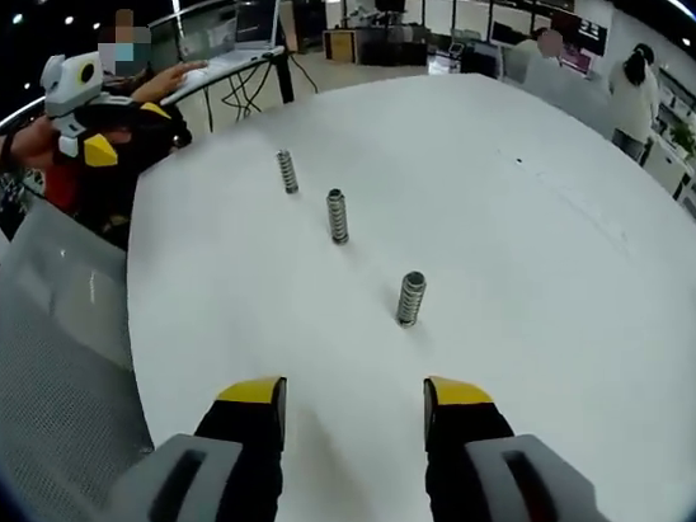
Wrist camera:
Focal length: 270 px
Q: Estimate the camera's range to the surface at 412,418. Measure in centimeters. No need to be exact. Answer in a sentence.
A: From the lens, the surface at 412,418 is about 16 cm away.
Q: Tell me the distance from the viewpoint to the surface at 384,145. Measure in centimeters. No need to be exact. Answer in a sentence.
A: The camera is separated from the surface at 384,145 by 39 cm.
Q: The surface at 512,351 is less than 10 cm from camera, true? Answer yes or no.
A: No
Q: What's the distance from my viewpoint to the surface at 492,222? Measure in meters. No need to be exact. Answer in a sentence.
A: From the viewpoint of this photo, the surface at 492,222 is 0.27 m away.
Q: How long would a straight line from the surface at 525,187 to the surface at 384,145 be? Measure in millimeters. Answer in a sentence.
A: Between the surface at 525,187 and the surface at 384,145, the distance is 221 mm.
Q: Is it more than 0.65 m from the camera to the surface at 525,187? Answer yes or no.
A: No
